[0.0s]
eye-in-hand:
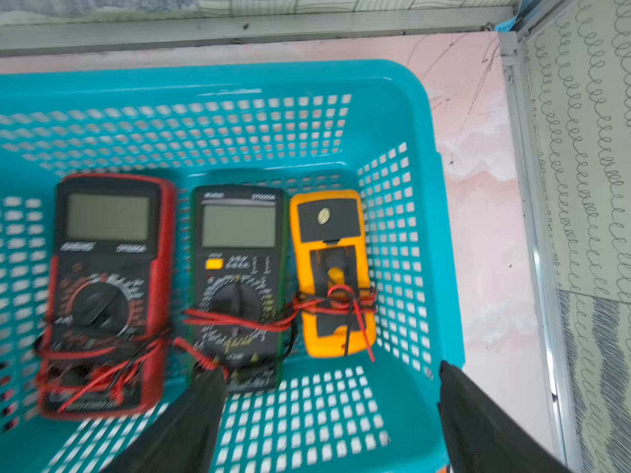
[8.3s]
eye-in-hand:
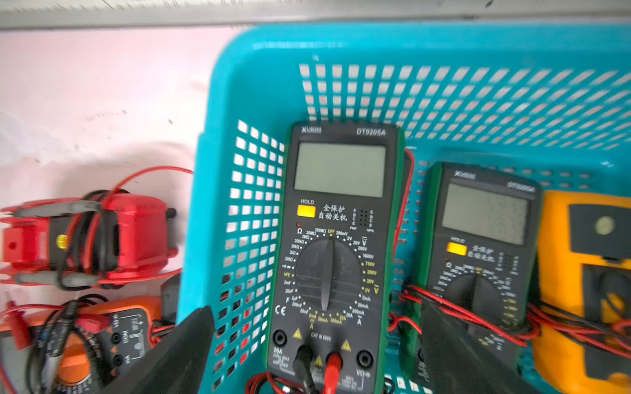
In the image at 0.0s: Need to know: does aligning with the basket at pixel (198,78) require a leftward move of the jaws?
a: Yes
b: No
a
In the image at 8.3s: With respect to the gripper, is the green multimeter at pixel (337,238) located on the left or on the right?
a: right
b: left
a
